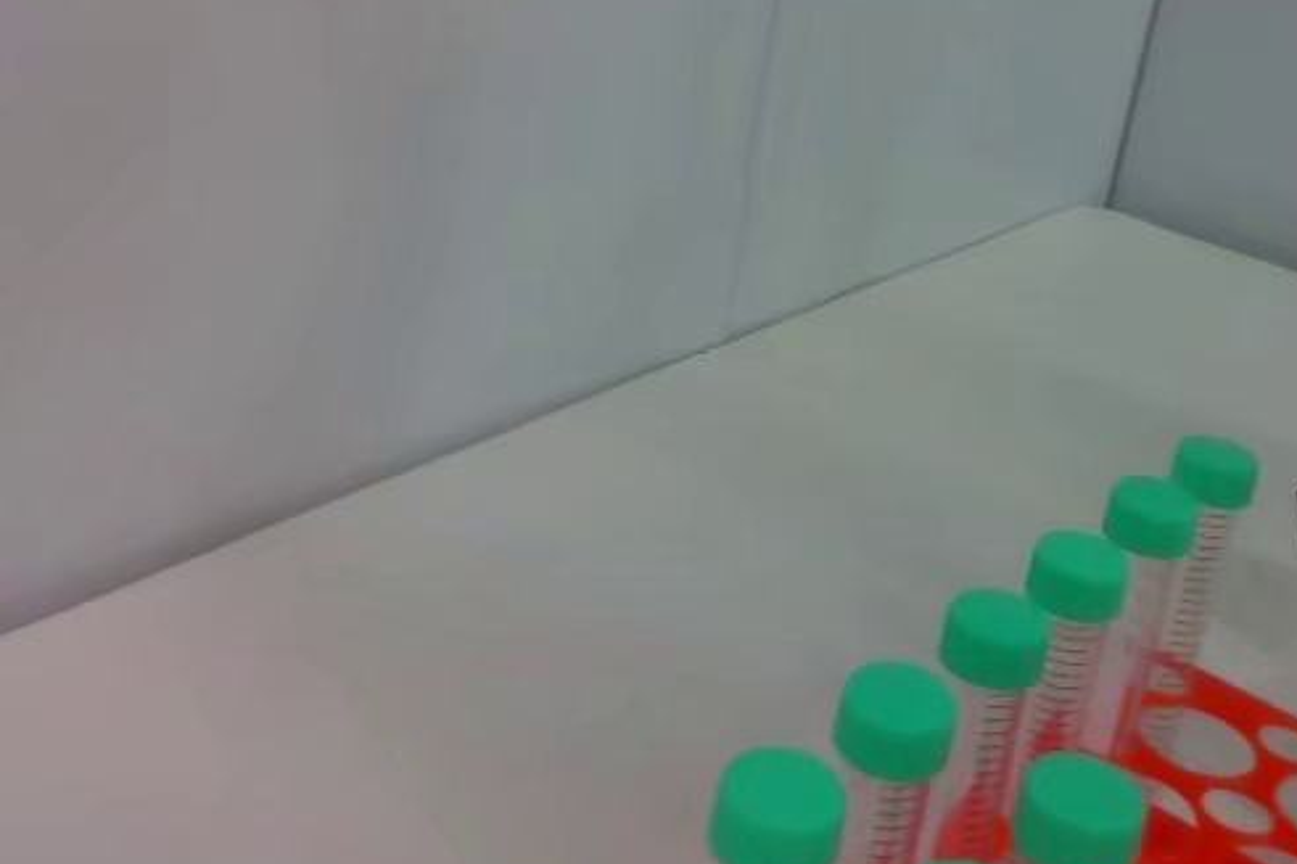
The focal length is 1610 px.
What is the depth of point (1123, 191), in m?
1.025
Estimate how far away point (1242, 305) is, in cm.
87.3
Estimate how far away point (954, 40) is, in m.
0.789
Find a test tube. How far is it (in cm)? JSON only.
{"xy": [994, 638], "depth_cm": 31.1}
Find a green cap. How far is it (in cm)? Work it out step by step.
Location: (1084, 809)
Edge pixels: (1019, 801), (1141, 836)
Span in the image = sqrt((1141 - 1019)^2 + (836 - 801)^2) = 127 px
Actual span ≈ 2.1 cm
Distance = focal length * actual span / span in the image = 1610 * 2.1 / 127 = 26.6 cm
